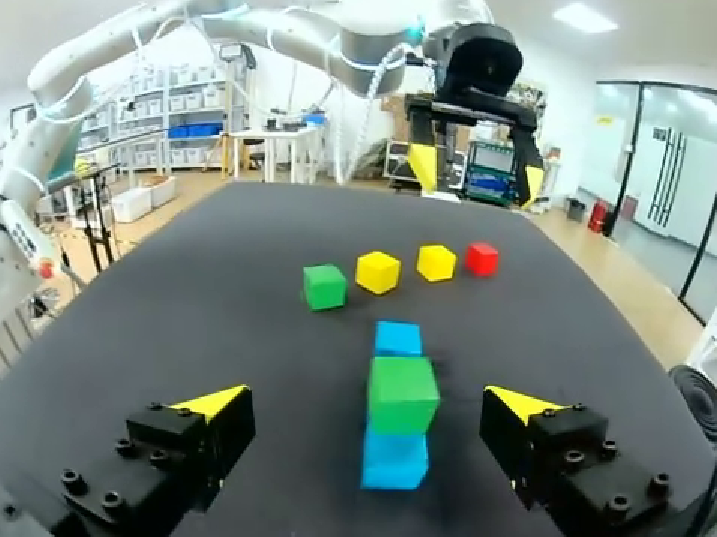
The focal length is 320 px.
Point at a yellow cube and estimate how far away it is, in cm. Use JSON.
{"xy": [377, 269], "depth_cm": 31.1}
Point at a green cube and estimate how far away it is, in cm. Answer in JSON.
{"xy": [404, 392], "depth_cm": 14.2}
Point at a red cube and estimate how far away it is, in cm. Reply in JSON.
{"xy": [480, 257], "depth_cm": 37.8}
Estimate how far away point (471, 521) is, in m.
0.132
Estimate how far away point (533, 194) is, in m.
0.251
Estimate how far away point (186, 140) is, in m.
3.644
